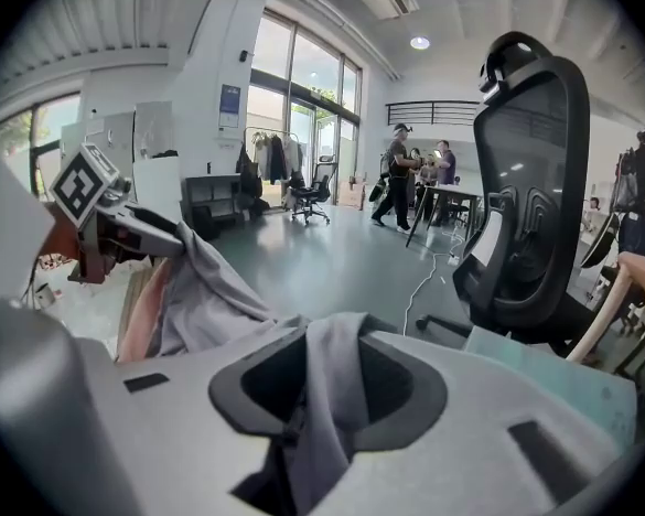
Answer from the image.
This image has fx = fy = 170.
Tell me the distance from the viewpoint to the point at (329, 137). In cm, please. ~363.9 centimeters
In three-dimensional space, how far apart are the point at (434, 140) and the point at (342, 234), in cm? ~467.4 centimeters
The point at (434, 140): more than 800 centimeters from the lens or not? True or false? False
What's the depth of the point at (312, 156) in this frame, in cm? ~353.7 centimeters
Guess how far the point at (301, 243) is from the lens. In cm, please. ~186.7 centimeters
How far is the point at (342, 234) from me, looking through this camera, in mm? ~2209 millimeters
